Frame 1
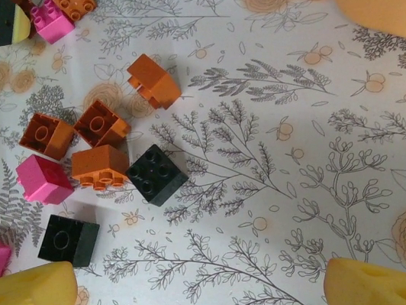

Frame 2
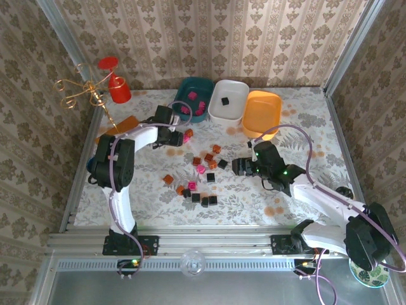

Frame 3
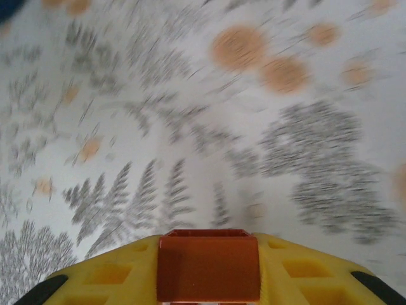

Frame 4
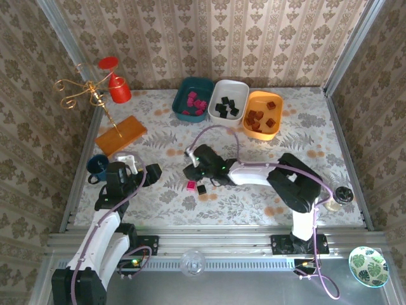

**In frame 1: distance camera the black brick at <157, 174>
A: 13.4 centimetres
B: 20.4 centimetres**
B

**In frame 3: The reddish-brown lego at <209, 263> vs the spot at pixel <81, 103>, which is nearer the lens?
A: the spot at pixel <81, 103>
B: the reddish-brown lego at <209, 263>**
B

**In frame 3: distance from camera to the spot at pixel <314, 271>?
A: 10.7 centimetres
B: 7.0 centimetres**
B

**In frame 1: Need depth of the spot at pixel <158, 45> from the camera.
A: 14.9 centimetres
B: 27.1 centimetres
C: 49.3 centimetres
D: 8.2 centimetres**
B

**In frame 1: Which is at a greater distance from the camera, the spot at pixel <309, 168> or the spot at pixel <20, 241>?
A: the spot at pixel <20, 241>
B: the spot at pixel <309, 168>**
A

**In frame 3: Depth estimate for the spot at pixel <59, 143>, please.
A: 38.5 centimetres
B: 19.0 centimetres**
B

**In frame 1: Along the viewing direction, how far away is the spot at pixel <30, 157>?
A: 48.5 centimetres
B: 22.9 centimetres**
B

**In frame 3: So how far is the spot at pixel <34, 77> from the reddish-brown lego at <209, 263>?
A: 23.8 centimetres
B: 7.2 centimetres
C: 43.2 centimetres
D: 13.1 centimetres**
A

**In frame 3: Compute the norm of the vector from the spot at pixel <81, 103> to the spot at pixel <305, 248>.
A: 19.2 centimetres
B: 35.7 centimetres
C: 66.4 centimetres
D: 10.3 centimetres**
A

